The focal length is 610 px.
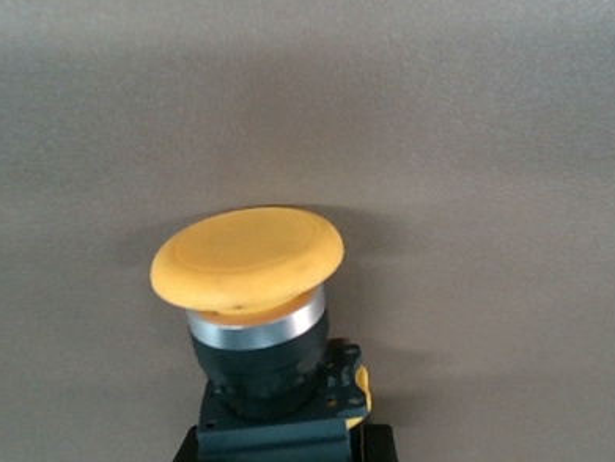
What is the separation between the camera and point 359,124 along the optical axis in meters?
0.131

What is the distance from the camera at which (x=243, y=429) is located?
0.125 meters

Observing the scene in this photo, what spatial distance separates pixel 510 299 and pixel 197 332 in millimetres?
74

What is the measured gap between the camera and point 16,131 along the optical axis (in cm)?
13.3

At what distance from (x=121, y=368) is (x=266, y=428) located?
4.8 centimetres

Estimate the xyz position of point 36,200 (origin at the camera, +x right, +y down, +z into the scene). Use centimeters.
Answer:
(-6.1, -0.7, 13.9)

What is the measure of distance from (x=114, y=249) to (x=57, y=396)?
0.045m

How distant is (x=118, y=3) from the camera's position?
124mm

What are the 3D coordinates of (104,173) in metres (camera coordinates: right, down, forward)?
(-0.045, -0.013, 0.136)

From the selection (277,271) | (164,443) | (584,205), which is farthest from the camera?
(164,443)

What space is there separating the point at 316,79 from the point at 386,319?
0.194 ft

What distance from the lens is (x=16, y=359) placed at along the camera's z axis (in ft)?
0.503

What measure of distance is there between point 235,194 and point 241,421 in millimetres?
49

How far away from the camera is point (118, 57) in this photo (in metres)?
0.127

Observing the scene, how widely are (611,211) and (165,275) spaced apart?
99mm

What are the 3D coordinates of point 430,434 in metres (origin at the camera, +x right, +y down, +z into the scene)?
(0.032, 0.053, 0.158)

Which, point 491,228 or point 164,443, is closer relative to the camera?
point 491,228

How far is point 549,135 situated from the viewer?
0.130 m

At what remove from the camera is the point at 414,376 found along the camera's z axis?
0.152 meters

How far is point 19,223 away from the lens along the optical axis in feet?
0.462

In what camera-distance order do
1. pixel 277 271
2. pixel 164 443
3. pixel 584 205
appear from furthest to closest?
pixel 164 443 > pixel 584 205 > pixel 277 271

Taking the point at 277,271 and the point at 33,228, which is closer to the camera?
the point at 277,271

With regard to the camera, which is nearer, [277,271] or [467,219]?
[277,271]
